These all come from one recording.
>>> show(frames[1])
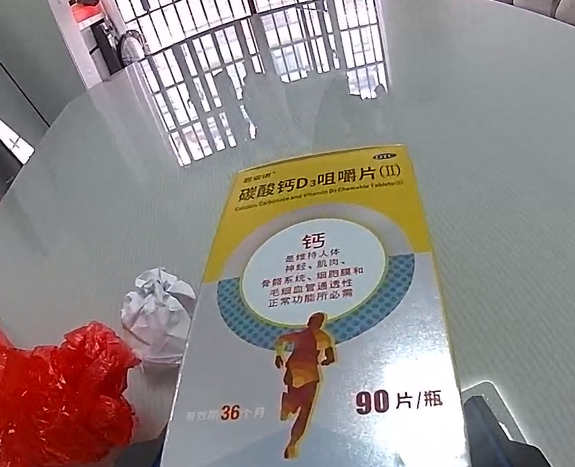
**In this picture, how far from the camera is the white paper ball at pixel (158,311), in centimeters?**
17.0

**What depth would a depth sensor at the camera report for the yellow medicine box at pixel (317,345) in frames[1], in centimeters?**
8.7

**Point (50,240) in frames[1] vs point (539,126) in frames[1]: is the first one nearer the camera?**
No.

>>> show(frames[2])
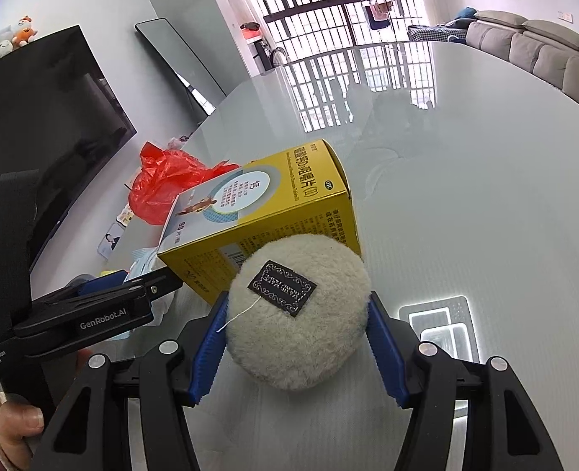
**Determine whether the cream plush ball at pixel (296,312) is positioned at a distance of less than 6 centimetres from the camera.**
No.

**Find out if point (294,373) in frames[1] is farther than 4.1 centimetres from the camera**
Yes.

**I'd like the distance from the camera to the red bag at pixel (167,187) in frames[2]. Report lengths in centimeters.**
21.5

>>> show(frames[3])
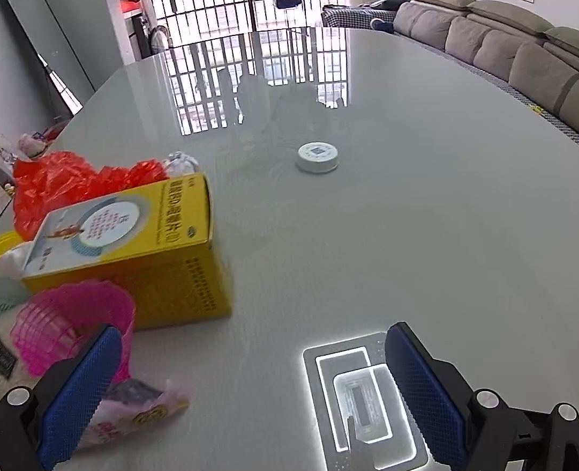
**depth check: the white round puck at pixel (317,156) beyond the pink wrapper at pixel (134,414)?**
Yes.

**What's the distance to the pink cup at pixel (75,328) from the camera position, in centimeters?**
12.3

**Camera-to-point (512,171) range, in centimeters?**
29.4

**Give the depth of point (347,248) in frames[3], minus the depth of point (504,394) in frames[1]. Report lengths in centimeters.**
10.3

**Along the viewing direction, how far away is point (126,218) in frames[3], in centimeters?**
16.1

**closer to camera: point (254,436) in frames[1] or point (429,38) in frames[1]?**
point (254,436) in frames[1]

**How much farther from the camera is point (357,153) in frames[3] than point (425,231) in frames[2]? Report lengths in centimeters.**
15.6

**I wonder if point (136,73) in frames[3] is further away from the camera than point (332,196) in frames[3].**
Yes.

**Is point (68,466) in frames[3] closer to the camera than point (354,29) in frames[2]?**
Yes.

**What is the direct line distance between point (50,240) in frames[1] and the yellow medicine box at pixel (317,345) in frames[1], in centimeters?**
30.4

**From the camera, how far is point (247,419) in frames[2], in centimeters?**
11.8

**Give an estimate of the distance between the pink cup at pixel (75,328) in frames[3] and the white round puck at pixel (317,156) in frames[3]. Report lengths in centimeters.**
24.1

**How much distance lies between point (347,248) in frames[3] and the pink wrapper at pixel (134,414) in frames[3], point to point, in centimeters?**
16.8

